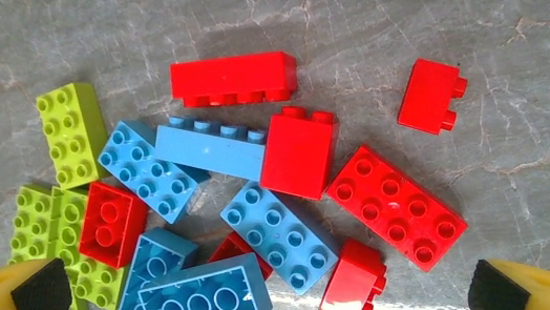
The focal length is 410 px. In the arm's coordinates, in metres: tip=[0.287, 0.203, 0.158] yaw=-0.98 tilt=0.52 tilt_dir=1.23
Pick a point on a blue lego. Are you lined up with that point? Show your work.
Blue lego: pixel (294, 243)
Spot straight below the gripper: (345, 183)
Error right in the image ≈ -0.026 m
Error up in the image ≈ -0.034 m
Image right, in the arm's axes = (cos(yaw), sin(yaw)) = (cos(-0.98), sin(-0.98)) = (0.557, -0.830)
Image up, in the arm's axes = (-sin(yaw), cos(yaw)) = (0.830, 0.557)
Move = error right * image right + error up * image up = -0.026 * (0.557, -0.830) + (-0.034) * (0.830, 0.557) = (-0.043, 0.003) m
New position = tip + move = (0.287, 0.203) + (-0.043, 0.003) = (0.244, 0.206) m
Length of the move = sqrt((-0.043)^2 + 0.003^2) = 0.043 m
Lined up (within 0.02 m)? 0.043 >= 0.02, so no
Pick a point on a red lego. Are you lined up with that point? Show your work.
Red lego: pixel (375, 192)
Spot straight below the gripper: (345, 183)
Error right in the image ≈ 0.015 m
Error up in the image ≈ -0.004 m
Image right, in the arm's axes = (cos(yaw), sin(yaw)) = (cos(-0.98), sin(-0.98)) = (0.557, -0.830)
Image up, in the arm's axes = (-sin(yaw), cos(yaw)) = (0.830, 0.557)
Move = error right * image right + error up * image up = 0.015 * (0.557, -0.830) + (-0.004) * (0.830, 0.557) = (0.005, -0.015) m
New position = tip + move = (0.287, 0.203) + (0.005, -0.015) = (0.292, 0.188) m
Length of the move = sqrt(0.005^2 + (-0.015)^2) = 0.016 m
Lined up (within 0.02 m)? 0.016 < 0.02, so yes
